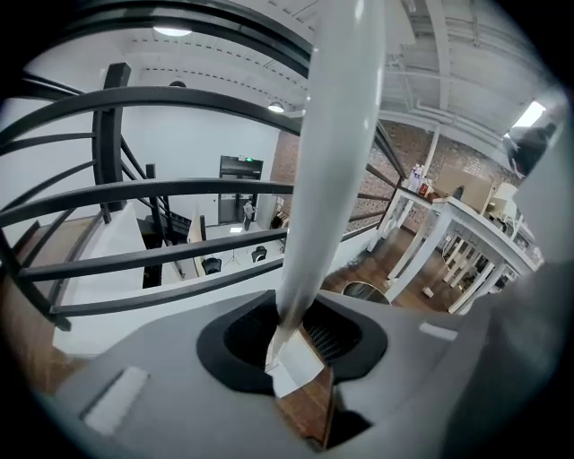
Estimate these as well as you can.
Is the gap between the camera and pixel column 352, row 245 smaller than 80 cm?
No.

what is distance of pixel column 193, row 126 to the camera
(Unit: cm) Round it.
The camera is 331 cm from pixel column 193, row 126.

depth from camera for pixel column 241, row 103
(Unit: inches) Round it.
Estimated at 8 in.

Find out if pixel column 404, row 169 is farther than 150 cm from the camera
Yes.

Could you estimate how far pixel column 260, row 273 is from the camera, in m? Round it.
Somewhere near 0.57 m.

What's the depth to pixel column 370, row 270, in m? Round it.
It's about 1.10 m away.

